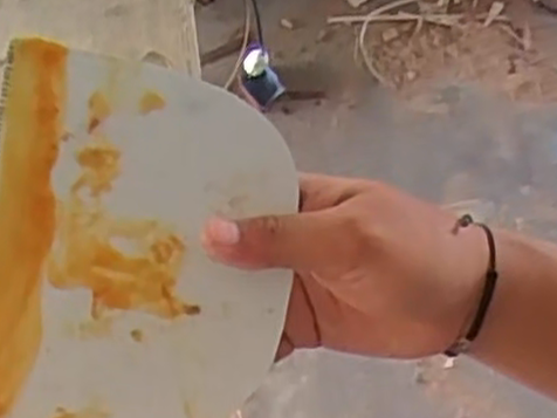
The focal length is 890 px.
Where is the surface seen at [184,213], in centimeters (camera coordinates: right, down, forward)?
(-3.7, 0.2, 34.3)

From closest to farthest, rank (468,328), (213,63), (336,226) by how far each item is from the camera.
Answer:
(336,226) → (468,328) → (213,63)

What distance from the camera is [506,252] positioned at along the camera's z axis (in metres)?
0.359

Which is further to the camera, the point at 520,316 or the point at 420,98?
the point at 420,98

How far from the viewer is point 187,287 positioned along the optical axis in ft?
1.126

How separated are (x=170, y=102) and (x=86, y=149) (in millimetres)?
37

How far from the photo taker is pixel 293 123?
1691mm

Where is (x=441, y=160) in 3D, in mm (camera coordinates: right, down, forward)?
(310, -91, 1684)

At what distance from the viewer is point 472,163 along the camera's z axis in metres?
1.684

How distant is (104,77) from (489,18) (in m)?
1.666

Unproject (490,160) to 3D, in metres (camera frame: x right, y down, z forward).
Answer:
(0.405, -0.091, 1.690)

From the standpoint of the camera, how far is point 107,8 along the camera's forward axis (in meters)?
0.791

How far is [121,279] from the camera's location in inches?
13.40

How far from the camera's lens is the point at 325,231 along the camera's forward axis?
33.0 centimetres

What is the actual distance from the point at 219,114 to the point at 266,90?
1333 millimetres

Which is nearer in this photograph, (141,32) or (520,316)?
(520,316)

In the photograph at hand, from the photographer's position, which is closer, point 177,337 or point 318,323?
point 177,337

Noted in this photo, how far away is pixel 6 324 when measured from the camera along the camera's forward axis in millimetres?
334

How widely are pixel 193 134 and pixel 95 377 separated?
0.102 meters

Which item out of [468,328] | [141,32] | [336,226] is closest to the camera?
[336,226]

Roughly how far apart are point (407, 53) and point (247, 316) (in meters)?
1.544

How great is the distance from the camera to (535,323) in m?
0.372

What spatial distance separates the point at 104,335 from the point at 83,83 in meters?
0.097
